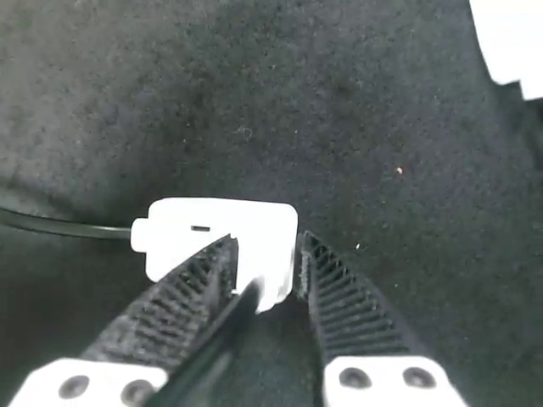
From where the picture was taken, the surface at (27, 134) is about 14.4 cm away.
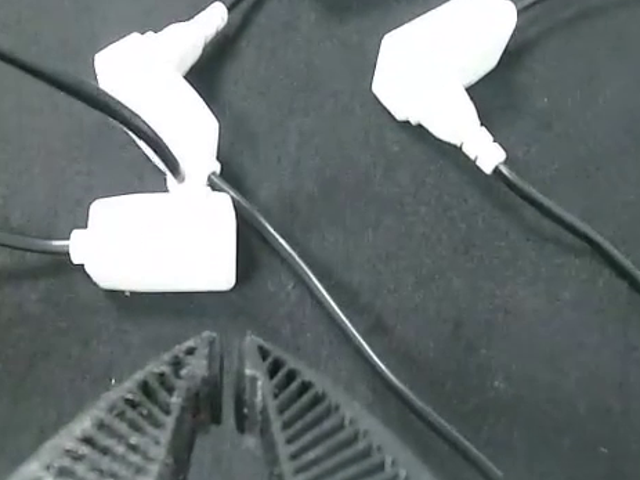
From where the picture was taken, the surface at (101, 386) is about 19.9 cm away.
